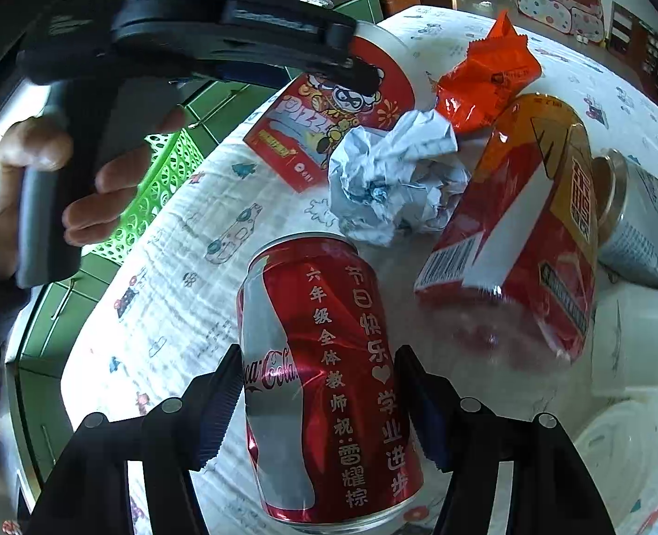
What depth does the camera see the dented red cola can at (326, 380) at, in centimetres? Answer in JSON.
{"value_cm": 8.3}
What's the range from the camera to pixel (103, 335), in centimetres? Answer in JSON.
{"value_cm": 20.7}
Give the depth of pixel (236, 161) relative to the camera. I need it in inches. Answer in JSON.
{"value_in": 9.4}
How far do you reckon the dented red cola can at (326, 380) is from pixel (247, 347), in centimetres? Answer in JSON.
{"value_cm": 3.4}
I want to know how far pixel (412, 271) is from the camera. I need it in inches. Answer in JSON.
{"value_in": 6.1}
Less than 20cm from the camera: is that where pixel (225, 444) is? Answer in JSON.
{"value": true}
